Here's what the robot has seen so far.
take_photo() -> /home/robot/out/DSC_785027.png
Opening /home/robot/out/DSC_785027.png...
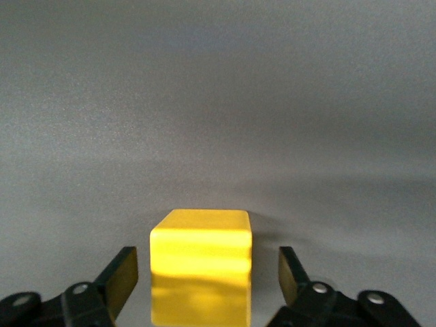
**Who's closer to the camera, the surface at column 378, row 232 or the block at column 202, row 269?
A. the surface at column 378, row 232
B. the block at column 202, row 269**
B

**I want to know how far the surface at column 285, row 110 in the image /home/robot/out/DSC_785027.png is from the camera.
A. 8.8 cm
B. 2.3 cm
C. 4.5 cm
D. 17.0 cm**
D

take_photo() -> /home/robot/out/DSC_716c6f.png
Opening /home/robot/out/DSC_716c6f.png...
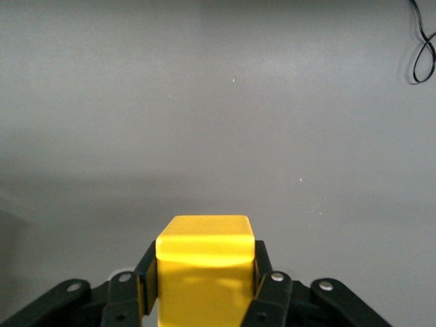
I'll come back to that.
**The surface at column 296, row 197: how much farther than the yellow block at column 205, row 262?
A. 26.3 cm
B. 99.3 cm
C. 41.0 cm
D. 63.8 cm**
C

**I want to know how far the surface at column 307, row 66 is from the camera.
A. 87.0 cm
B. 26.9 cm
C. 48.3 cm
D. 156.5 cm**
C

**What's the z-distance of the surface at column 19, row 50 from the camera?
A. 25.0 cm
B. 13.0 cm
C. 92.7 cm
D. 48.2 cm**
D

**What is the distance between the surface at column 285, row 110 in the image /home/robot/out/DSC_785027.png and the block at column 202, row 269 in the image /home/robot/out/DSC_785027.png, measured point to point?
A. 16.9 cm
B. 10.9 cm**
B

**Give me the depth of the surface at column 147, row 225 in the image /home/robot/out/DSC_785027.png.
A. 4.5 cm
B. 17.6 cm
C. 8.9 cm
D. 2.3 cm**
B

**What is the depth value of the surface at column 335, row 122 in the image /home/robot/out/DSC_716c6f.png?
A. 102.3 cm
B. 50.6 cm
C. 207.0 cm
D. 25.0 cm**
B

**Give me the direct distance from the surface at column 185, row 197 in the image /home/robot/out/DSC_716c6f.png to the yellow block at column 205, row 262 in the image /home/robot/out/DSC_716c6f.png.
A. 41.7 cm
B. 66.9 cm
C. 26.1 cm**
A

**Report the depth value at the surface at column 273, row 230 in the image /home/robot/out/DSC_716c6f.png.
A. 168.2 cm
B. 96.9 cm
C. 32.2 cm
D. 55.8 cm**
D

